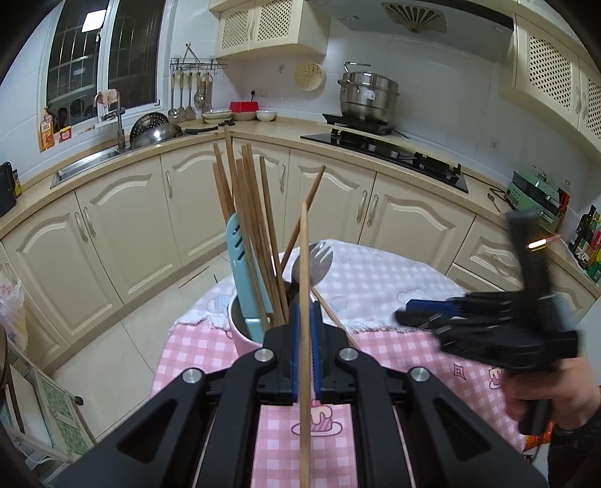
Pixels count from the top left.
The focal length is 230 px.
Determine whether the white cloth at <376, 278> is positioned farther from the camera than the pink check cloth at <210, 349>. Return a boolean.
true
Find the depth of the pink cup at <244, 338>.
Depth: 170 mm.
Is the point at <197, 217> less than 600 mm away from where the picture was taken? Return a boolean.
false
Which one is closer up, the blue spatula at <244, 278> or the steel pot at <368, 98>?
The blue spatula.
